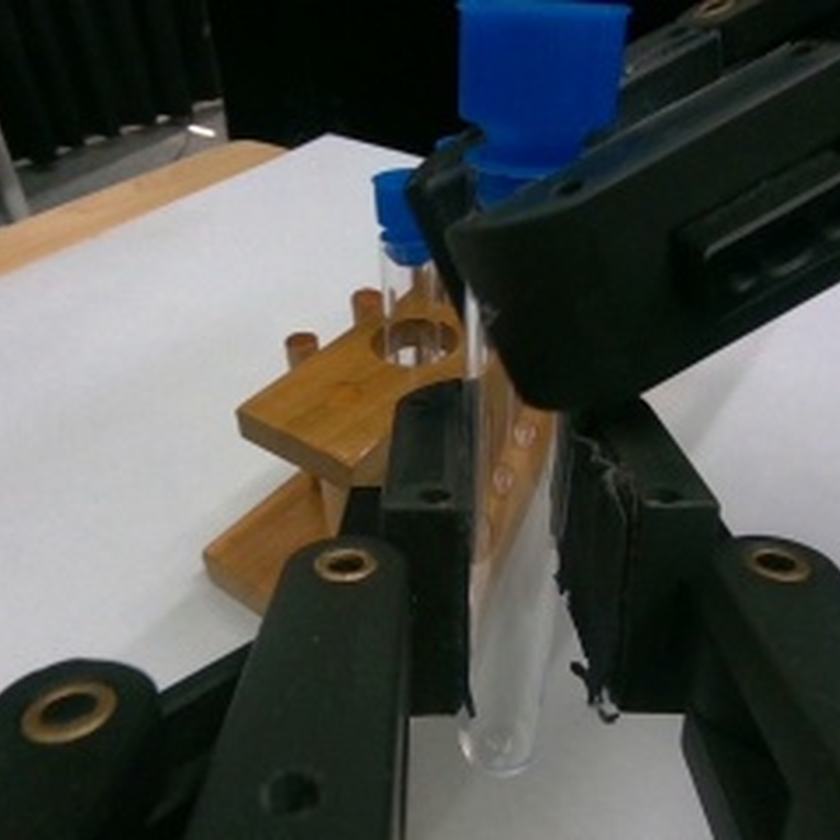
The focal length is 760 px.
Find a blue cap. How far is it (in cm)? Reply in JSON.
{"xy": [540, 47], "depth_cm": 6.1}
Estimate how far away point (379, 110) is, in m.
1.224
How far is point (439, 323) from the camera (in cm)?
19.5
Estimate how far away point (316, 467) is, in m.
0.167
